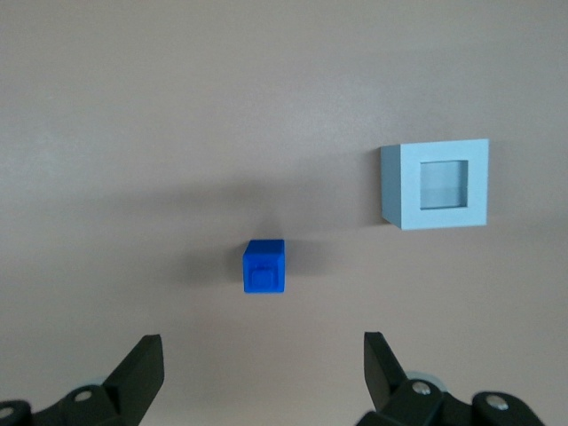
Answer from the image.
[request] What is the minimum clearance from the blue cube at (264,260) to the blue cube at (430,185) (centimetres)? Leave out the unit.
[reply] 12.1
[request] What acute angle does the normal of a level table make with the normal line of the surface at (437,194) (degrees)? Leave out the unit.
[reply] 1
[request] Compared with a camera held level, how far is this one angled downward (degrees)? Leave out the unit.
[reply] 81
